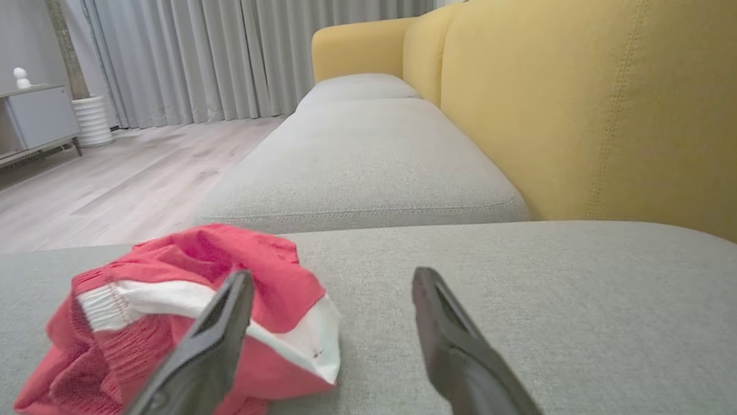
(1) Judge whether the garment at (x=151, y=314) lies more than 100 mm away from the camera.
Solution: Yes
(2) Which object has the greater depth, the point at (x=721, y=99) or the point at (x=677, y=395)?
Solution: The point at (x=721, y=99)
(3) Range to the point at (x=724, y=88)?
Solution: 512 mm
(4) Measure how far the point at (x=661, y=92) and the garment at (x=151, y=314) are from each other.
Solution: 600 mm
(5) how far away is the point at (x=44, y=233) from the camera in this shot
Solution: 1416 mm
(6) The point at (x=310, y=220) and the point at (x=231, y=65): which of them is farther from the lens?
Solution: The point at (x=231, y=65)
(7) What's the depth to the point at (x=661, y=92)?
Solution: 517 mm
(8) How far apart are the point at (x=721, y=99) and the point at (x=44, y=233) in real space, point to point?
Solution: 1944 mm
